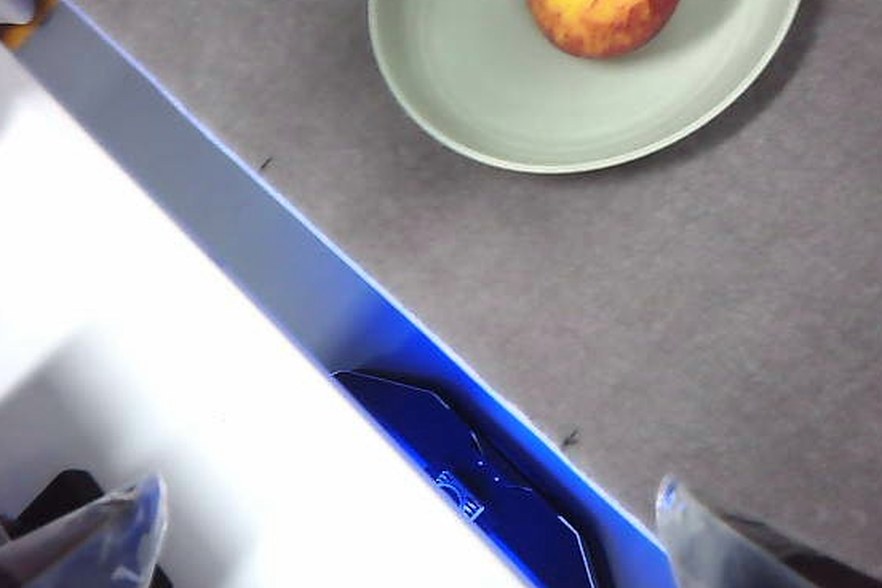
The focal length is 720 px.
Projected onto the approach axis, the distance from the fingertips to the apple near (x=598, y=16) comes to 21.8 cm.
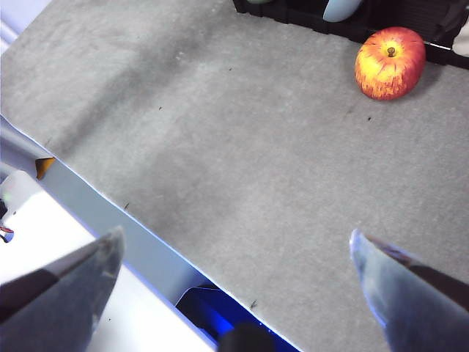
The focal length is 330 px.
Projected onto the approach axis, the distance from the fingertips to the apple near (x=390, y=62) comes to 24.1 cm.
